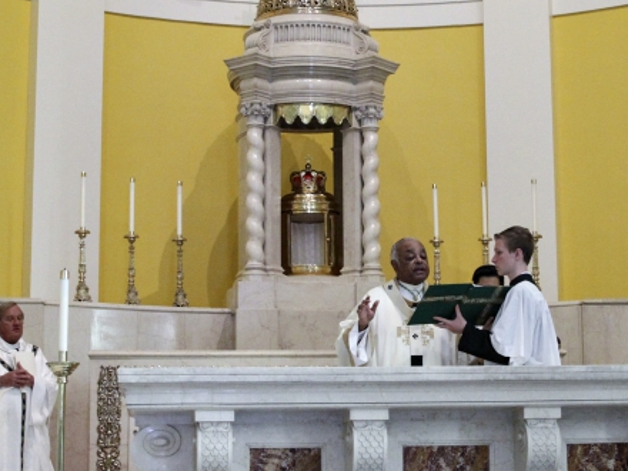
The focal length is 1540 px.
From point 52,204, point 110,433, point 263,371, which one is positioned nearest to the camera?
point 263,371

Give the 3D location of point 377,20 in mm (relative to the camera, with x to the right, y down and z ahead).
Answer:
(565, -1918, 13692)

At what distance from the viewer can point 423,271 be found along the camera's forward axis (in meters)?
7.37

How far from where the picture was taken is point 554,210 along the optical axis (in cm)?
1283

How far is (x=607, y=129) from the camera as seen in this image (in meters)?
12.9

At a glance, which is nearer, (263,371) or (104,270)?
(263,371)

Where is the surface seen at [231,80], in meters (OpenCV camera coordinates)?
(-0.64, -1.21, 12.12)

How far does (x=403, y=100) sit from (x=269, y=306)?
109 inches

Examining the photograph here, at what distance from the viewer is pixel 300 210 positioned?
12.1m

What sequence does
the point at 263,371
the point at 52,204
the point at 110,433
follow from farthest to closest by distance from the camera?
the point at 52,204, the point at 110,433, the point at 263,371

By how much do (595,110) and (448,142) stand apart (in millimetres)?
1310

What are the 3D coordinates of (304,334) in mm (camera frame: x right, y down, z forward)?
(-66, 738, 11559)

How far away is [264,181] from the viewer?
39.1 ft

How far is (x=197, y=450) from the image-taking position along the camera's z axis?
20.9ft

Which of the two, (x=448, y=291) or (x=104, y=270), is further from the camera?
(x=104, y=270)

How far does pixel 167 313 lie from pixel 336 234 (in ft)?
5.20

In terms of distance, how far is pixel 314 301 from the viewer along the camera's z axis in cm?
1170

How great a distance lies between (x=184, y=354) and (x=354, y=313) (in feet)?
9.81

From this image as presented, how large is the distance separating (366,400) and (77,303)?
4.85 metres

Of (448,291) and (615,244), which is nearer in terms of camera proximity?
(448,291)

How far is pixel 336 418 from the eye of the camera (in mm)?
6676

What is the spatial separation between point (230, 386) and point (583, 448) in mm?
1633

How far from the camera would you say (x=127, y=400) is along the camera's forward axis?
6.37m
